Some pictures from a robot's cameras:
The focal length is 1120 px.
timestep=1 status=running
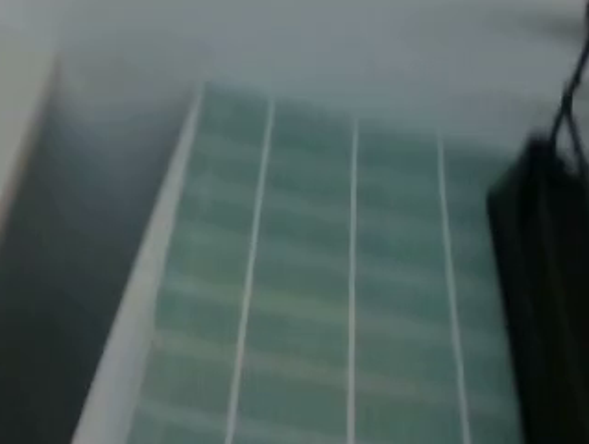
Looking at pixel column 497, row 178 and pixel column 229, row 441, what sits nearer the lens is pixel column 229, row 441.
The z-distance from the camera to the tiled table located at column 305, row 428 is forty-nine centimetres.
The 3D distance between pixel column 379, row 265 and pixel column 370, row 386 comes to ten centimetres.
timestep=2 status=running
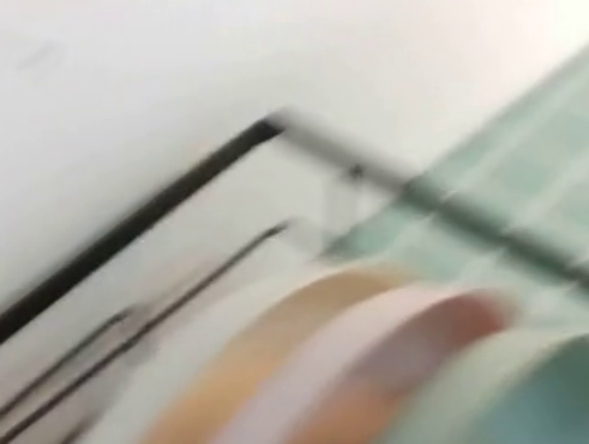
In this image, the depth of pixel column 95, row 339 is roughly fifty centimetres.
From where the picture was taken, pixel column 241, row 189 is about fifty-three centimetres away.
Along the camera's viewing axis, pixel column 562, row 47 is seventy-three centimetres out.
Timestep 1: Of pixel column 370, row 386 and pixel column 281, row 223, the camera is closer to pixel column 370, row 386.
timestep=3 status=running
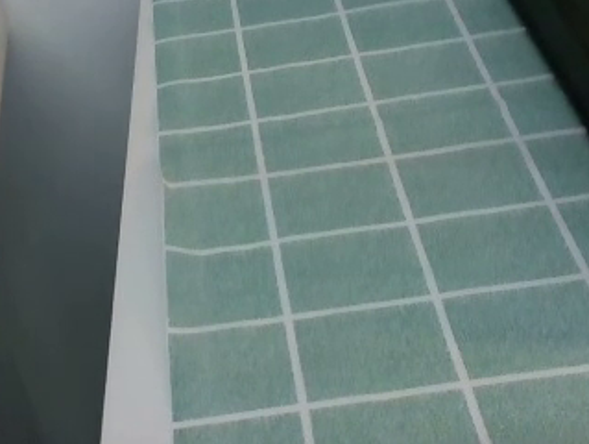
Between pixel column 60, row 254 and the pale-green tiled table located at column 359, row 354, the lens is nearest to the pale-green tiled table located at column 359, row 354.
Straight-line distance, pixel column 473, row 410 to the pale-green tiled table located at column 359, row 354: four centimetres.
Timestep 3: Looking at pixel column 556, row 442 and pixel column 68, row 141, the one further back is pixel column 68, row 141.
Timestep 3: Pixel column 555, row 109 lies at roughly forty-nine centimetres from the camera.
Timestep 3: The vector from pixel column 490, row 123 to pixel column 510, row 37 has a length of seven centimetres.
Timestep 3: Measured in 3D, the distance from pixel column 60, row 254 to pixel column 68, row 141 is nine centimetres.
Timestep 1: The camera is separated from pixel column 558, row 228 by sixty-one centimetres.
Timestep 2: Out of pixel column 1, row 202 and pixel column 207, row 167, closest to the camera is pixel column 1, row 202.
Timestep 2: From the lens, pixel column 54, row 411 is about forty-nine centimetres away.
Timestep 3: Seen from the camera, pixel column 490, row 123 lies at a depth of forty-nine centimetres.
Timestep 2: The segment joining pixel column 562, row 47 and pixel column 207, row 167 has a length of thirty-two centimetres.
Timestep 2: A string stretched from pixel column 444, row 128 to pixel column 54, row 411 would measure twenty-nine centimetres.
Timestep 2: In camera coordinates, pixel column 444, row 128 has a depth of sixty-seven centimetres.
